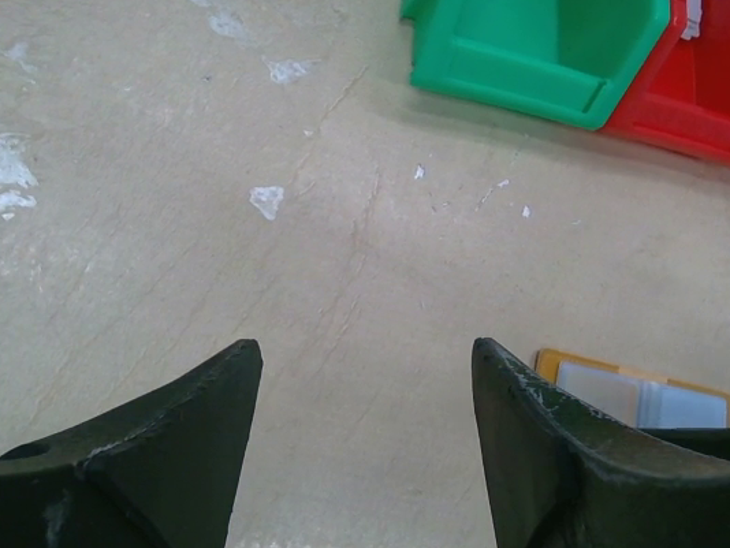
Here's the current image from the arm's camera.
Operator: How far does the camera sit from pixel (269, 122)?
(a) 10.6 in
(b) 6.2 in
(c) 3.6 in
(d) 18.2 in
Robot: a
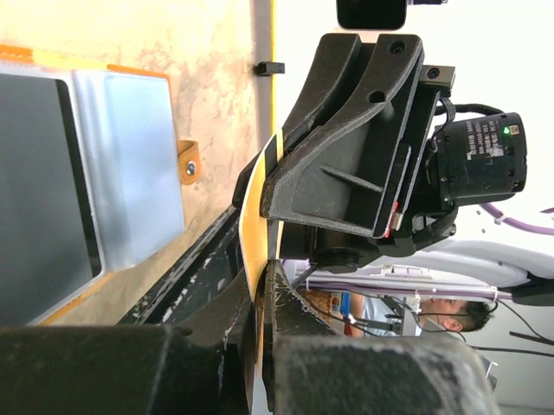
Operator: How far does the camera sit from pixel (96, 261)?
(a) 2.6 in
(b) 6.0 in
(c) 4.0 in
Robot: b
